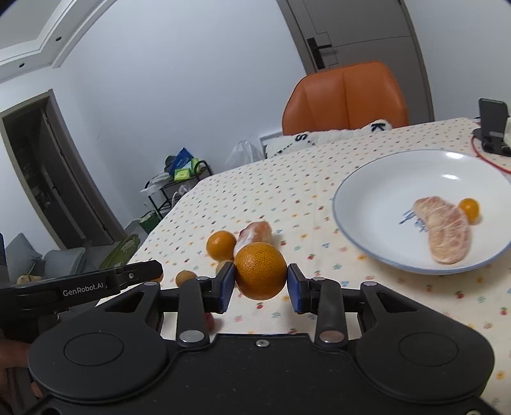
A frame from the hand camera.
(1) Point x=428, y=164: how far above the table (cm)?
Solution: 2.7 cm
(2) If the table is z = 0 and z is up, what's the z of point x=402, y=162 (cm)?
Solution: 3.2 cm
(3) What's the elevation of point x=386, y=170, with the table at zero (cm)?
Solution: 2.8 cm
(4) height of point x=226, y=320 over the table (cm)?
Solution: 0.0 cm
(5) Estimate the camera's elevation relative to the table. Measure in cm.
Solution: 17.3 cm
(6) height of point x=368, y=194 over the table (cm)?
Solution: 1.8 cm
